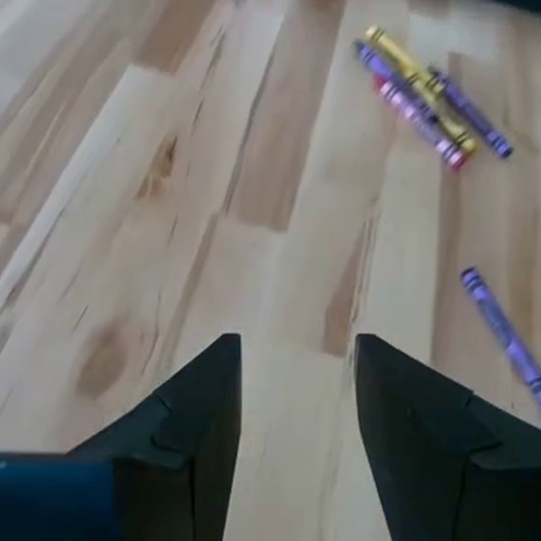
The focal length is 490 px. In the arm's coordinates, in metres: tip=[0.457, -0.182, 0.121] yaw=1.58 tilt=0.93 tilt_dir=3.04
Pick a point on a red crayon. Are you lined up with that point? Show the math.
Red crayon: at (400, 99)
Going straight down, the gripper lands at: (241, 471)
Error right in the picture ≈ 0.106 m
Error up in the picture ≈ 0.244 m
Picture right, in the arm's axes = (cos(yaw), sin(yaw)) = (cos(1.58), sin(1.58)) = (-0.009, 1.000)
Picture up, in the arm's axes = (-sin(yaw), cos(yaw)) = (-1.000, -0.009)
Move = error right × picture right + error up × picture up = 0.106 × (-0.009, 1.000) + 0.244 × (-1.000, -0.009) = (-0.245, 0.104) m
New position = tip + move = (0.457, -0.182) + (-0.245, 0.104) = (0.212, -0.078) m
Distance to move = √((-0.245)² + 0.104²) = 0.266 m
Lined up (within 0.02 m)? 0.266 ≥ 0.02, so no
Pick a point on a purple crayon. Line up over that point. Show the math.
Purple crayon: at (520, 358)
Going straight down, the gripper lands at: (241, 471)
Error right in the picture ≈ 0.145 m
Error up in the picture ≈ 0.057 m
Picture right, in the arm's axes = (cos(yaw), sin(yaw)) = (cos(1.58), sin(1.58)) = (-0.009, 1.000)
Picture up, in the arm's axes = (-sin(yaw), cos(yaw)) = (-1.000, -0.009)
Move = error right × picture right + error up × picture up = 0.145 × (-0.009, 1.000) + 0.057 × (-1.000, -0.009) = (-0.058, 0.144) m
New position = tip + move = (0.457, -0.182) + (-0.058, 0.144) = (0.399, -0.038) m
Distance to move = √((-0.058)² + 0.144²) = 0.155 m
Lined up already (within 0.02 m)? 0.155 ≥ 0.02, so no
